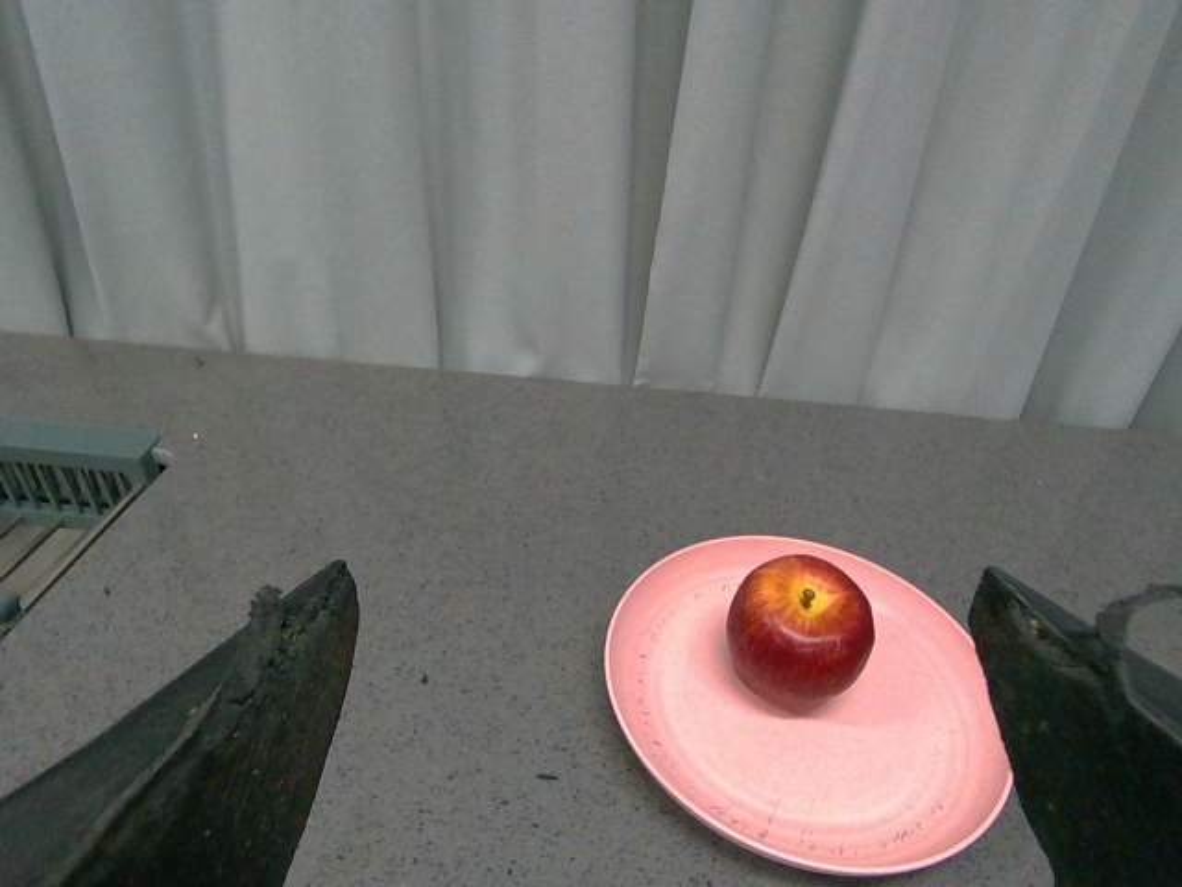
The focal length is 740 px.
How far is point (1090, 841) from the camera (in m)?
0.079
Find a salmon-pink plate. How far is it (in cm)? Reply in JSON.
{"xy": [880, 784], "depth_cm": 38.6}
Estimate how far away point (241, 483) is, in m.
0.581
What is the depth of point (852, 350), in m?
0.709
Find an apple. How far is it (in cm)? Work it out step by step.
Position in the image: (798, 618)
Edge pixels: (744, 578), (851, 685)
Size in pixels = sqrt((851 - 744)**2 + (685 - 578)**2) = 151 px
True size ~ 7.9 cm
Depth = focal length * true size / size in pixels = 740 * 7.9 / 151 = 38.7 cm
